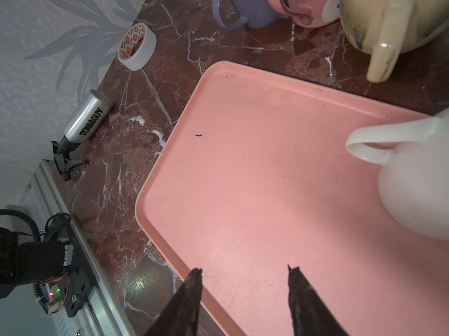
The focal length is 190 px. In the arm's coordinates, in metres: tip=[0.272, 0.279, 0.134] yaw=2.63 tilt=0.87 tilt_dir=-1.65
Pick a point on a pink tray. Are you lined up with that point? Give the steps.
Pink tray: pixel (258, 196)
Going straight down, the gripper lands at: (292, 253)
Error right in the picture ≈ -0.036 m
Error up in the picture ≈ 0.058 m
Picture right, in the arm's axes = (cos(yaw), sin(yaw)) = (cos(2.63), sin(2.63)) = (-0.872, 0.490)
Picture up, in the arm's axes = (-sin(yaw), cos(yaw)) = (-0.490, -0.872)
Move = error right × picture right + error up × picture up = -0.036 × (-0.872, 0.490) + 0.058 × (-0.490, -0.872) = (0.003, -0.068) m
New position = tip + move = (0.272, 0.279) + (0.003, -0.068) = (0.275, 0.211) m
Length of the move = √(0.003² + (-0.068)²) = 0.068 m
Lined up (within 0.02 m)? 0.068 ≥ 0.02, so no
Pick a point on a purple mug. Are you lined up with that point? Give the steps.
Purple mug: pixel (256, 13)
Going straight down, the gripper lands at: (292, 253)
Error right in the picture ≈ -0.020 m
Error up in the picture ≈ 0.296 m
Picture right, in the arm's axes = (cos(yaw), sin(yaw)) = (cos(2.63), sin(2.63)) = (-0.872, 0.490)
Picture up, in the arm's axes = (-sin(yaw), cos(yaw)) = (-0.490, -0.872)
Move = error right × picture right + error up × picture up = -0.020 × (-0.872, 0.490) + 0.296 × (-0.490, -0.872) = (-0.128, -0.268) m
New position = tip + move = (0.272, 0.279) + (-0.128, -0.268) = (0.144, 0.011) m
Length of the move = √((-0.128)² + (-0.268)²) = 0.297 m
Lined up (within 0.02 m)? 0.297 ≥ 0.02, so no
